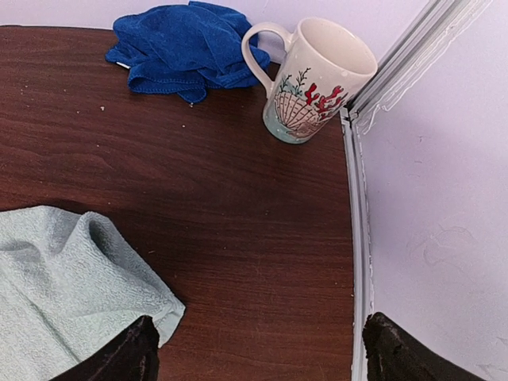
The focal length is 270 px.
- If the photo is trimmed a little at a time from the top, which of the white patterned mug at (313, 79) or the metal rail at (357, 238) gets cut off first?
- The white patterned mug.
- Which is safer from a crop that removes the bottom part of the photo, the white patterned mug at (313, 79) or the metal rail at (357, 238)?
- The white patterned mug.
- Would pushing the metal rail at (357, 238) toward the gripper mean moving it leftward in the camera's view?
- Yes.
